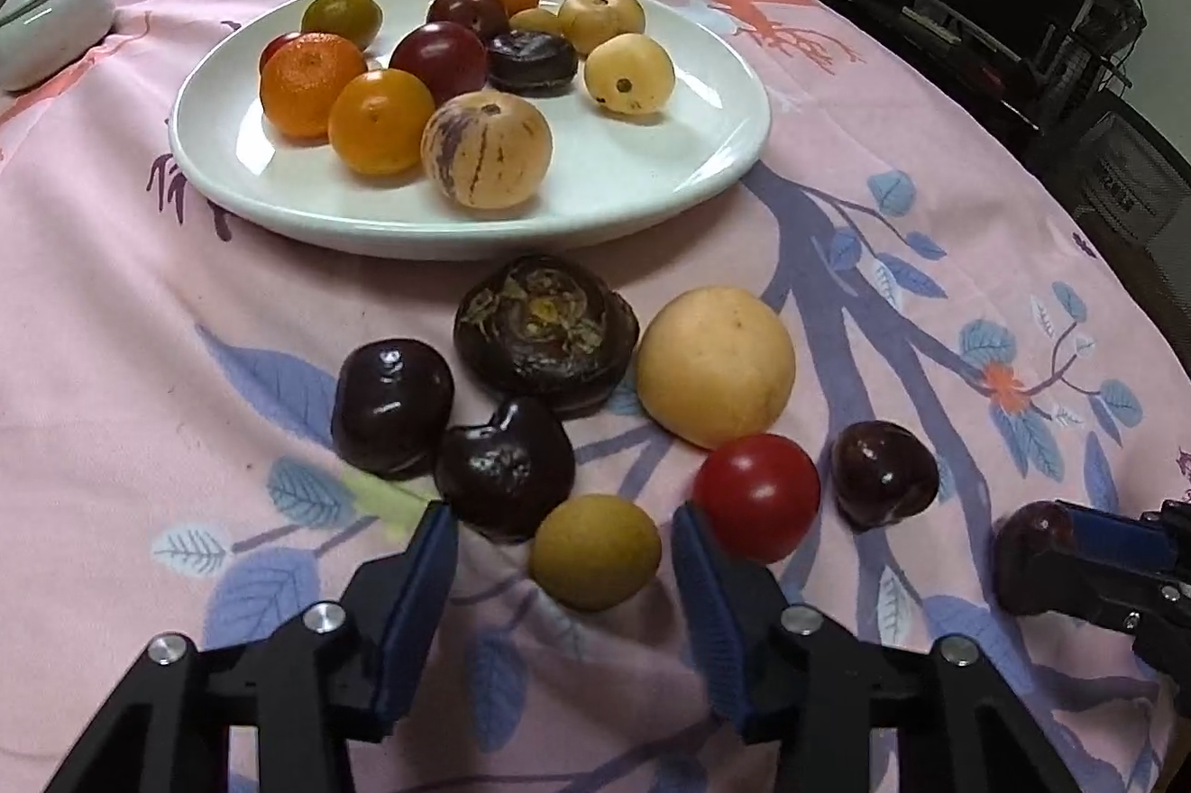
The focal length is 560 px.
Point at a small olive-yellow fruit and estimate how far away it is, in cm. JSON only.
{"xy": [593, 552], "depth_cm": 10.7}
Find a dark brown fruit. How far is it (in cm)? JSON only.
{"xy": [545, 332], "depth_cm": 13.5}
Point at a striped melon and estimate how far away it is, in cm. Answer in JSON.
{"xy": [486, 152], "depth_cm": 15.2}
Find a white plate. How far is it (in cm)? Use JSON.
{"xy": [655, 196], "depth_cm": 15.0}
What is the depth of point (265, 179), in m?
0.18
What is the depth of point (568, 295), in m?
0.14
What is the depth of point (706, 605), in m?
0.09
